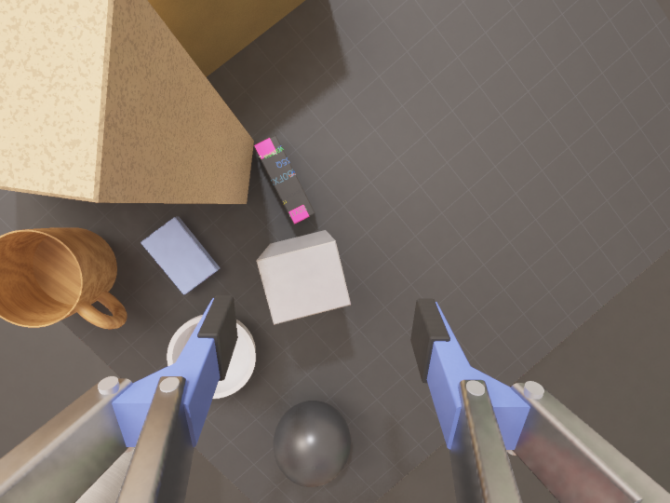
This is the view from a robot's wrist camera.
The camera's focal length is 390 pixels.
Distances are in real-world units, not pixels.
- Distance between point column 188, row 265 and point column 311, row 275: 13.8 centimeters
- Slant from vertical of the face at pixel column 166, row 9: 0 deg
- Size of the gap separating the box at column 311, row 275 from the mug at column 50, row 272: 12.4 centimeters
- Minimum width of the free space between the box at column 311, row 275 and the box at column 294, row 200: 1.3 centimeters
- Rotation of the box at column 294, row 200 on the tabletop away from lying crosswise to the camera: 63 deg
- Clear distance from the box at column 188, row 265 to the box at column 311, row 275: 4.8 centimeters
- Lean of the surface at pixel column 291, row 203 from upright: 90 deg
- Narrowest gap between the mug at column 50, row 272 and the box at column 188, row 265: 2.8 centimeters
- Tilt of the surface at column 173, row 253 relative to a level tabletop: 0 deg
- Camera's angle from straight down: 8 deg
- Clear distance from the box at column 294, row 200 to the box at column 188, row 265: 7.6 centimeters
